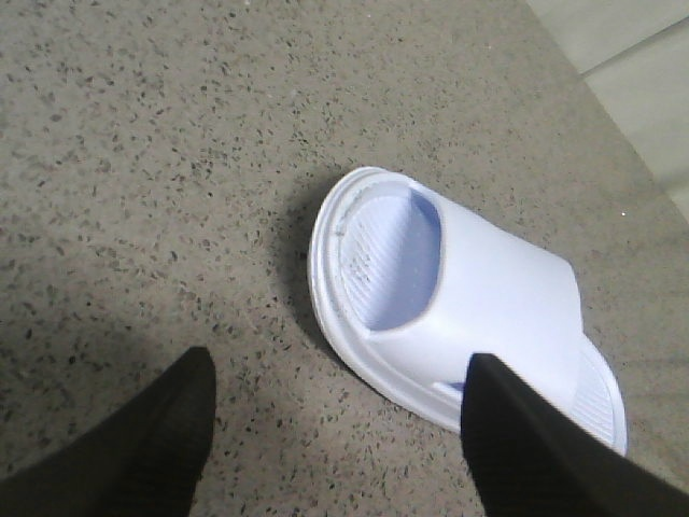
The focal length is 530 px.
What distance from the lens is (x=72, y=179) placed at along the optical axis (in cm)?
16.6

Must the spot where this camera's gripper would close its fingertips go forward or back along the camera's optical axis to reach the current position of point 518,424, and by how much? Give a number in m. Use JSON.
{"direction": "back", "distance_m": 0.028}

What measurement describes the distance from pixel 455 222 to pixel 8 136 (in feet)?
0.541

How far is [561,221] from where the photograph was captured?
39.1 cm

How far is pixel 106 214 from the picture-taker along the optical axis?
170 millimetres

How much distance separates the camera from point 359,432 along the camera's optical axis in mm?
216

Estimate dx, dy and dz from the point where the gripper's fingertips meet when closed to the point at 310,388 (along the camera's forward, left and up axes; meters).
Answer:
(0.090, 0.013, -0.026)

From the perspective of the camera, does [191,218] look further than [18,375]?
Yes

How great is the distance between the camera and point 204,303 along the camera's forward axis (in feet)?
0.607

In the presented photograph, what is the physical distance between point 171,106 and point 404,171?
0.128 meters

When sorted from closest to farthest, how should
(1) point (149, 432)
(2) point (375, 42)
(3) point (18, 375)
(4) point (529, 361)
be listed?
(1) point (149, 432), (3) point (18, 375), (4) point (529, 361), (2) point (375, 42)

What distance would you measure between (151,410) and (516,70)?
0.392m

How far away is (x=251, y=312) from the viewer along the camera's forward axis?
0.197 metres

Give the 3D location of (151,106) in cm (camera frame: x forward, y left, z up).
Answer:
(19.1, 6.9, 4.7)

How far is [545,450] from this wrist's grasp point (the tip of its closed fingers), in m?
0.048

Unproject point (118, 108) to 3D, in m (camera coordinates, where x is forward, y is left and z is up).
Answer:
(0.182, 0.077, 0.044)

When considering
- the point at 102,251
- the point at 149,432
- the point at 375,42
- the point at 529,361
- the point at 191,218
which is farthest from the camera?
the point at 375,42

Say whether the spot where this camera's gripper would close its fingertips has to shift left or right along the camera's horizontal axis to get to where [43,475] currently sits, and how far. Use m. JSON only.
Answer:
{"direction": "left", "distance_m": 0.037}

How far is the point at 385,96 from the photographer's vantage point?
28.7 cm

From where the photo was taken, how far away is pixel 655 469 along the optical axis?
39.1 cm

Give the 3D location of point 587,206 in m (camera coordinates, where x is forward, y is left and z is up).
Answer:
(0.431, -0.195, 0.025)

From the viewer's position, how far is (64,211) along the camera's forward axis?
0.532 ft

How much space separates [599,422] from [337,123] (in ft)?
0.715

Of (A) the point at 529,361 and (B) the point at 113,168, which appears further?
(A) the point at 529,361

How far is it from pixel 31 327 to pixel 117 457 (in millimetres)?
96

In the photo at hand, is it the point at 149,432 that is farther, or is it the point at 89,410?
the point at 89,410

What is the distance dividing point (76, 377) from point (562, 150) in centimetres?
38.6
